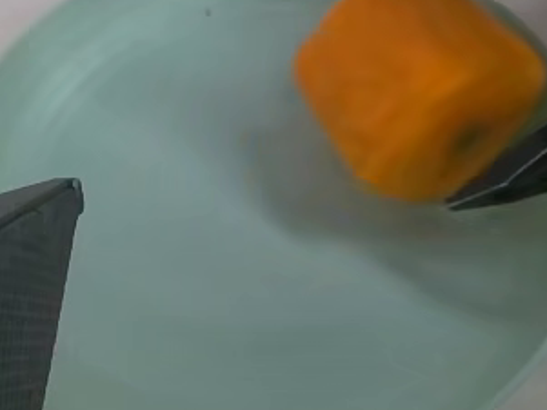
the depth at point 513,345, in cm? 18.5 cm.
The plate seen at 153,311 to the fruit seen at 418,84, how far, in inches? About 3.7 in.
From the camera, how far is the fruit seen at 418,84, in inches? Its depth is about 6.6 in.
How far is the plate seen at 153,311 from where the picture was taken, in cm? It's roughly 20.0 cm from the lens.
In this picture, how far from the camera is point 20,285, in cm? The camera is 8.0 cm from point 20,285.
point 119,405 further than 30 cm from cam No.
